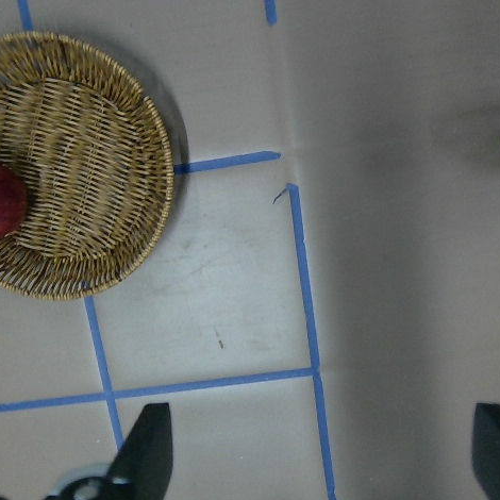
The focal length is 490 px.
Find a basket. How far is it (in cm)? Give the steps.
Position in the image: (39, 103)
Opposite edges: (51, 33), (51, 298)
Size in pixels = 298 − 33 = 265 px
Actual size ≈ 25.0 cm
Distance from the camera = focal length × actual size ÷ size in pixels = 490 × 25.0 ÷ 265 = 46.2 cm
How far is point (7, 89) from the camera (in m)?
0.486
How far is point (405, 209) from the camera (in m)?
0.504
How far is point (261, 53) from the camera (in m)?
0.479
